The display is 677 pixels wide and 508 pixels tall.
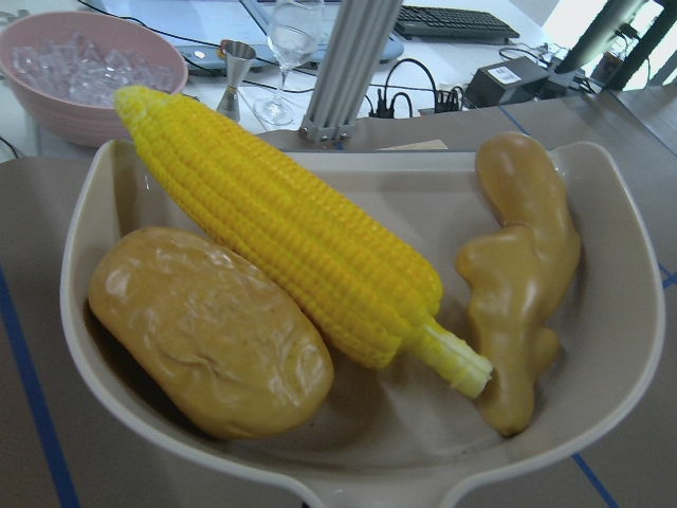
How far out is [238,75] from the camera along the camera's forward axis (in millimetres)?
720

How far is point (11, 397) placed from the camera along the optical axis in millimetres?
343

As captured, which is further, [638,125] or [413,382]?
[638,125]

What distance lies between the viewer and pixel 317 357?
16.4 centimetres

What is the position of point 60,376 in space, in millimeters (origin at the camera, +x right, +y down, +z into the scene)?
(-205, 88, 363)

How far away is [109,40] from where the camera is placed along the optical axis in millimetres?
616

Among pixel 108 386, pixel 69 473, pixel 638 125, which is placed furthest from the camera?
pixel 638 125

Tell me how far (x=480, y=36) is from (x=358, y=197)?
46.10 inches

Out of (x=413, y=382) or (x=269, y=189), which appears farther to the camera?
(x=413, y=382)

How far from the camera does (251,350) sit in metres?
0.155

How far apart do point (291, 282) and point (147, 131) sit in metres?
0.089

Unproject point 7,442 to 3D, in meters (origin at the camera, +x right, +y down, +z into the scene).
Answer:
(-0.221, 0.124, 0.326)

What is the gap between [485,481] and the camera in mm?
150

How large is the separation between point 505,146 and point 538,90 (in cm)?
98.8

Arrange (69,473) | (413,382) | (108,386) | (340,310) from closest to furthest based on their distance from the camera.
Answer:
(108,386)
(340,310)
(413,382)
(69,473)

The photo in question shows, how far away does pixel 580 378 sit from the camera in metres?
0.199

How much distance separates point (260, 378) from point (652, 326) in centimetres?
14.8

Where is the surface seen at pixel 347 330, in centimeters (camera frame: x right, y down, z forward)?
(0.3, 2.6, 17.6)

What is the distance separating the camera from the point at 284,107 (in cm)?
81.4

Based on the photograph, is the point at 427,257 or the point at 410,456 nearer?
the point at 410,456

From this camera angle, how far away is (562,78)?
1.092m

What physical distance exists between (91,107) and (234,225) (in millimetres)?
405

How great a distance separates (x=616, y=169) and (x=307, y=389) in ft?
0.572
